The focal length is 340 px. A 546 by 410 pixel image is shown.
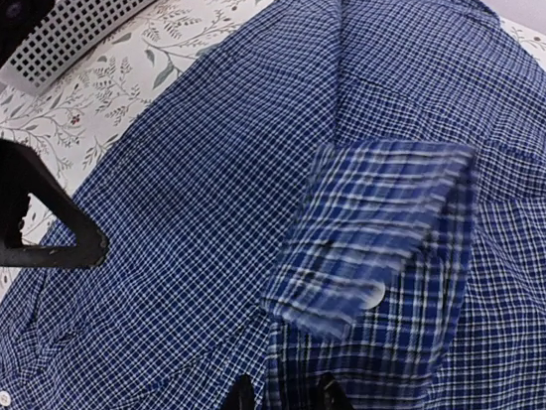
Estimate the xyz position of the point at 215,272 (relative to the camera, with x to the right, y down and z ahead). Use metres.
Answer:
(-0.036, 0.043, 0.211)

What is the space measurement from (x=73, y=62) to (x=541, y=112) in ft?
1.736

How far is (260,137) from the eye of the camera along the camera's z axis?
23.5 centimetres

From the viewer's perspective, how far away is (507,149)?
211 millimetres

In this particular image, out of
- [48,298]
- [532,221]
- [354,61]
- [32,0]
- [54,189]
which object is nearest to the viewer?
[32,0]

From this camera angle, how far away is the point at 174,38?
350 mm

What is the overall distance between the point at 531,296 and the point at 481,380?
0.062 meters

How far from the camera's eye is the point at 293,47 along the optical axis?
0.269 meters

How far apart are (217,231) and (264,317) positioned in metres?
0.064

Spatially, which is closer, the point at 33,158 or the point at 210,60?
the point at 33,158

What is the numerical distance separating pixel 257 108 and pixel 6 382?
30.1 cm

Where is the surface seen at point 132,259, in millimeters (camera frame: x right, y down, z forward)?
(-101, 39, 228)

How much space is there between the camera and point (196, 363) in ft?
0.631

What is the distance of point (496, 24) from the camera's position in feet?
0.832

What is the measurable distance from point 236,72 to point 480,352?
0.927 feet

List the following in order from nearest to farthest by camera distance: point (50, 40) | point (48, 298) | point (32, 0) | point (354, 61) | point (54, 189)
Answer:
1. point (32, 0)
2. point (54, 189)
3. point (48, 298)
4. point (354, 61)
5. point (50, 40)

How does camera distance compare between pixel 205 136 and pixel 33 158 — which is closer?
pixel 33 158

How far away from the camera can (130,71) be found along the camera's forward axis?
0.340 m

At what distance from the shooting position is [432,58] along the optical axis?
25.9 centimetres

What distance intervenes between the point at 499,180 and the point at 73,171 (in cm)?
37.0

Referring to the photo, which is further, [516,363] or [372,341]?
[516,363]

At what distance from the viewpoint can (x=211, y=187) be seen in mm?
233

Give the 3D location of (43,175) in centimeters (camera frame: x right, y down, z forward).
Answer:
(-11.1, -1.5, 13.8)
